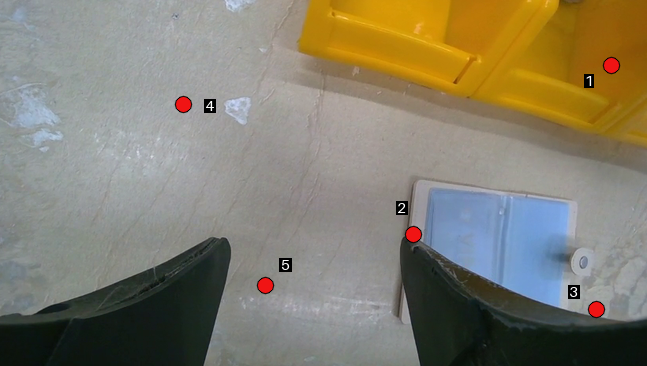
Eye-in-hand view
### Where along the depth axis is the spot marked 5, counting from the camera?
22.0 cm

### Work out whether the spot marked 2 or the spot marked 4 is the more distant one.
the spot marked 2

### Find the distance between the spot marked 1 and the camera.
24.7 cm

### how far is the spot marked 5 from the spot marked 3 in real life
29.6 cm

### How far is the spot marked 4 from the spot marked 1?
30.5 cm

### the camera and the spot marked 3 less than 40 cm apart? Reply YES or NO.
YES

